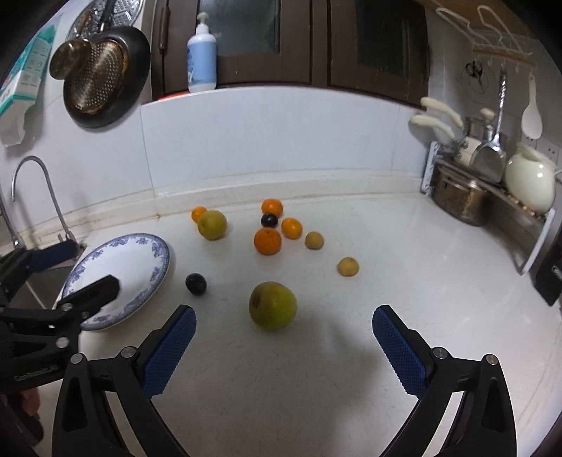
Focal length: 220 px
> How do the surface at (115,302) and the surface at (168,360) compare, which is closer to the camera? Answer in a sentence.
It looks like the surface at (168,360) is nearer.
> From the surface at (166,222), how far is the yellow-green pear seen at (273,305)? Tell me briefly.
Roughly 0.326 m in a straight line.
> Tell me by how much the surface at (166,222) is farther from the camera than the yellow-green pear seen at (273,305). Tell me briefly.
Estimated 0.204 m.
